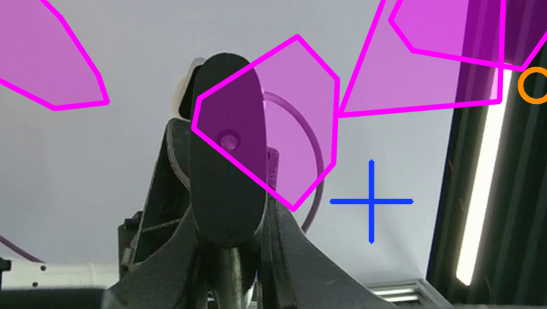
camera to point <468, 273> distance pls about 104.7 inches
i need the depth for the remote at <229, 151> about 3.6 inches
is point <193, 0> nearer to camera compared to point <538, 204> yes
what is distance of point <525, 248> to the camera about 94.6 inches
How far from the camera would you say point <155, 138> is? about 33.4 inches
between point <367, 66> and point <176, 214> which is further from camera point <367, 66>
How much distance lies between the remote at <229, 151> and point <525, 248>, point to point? about 104.3 inches
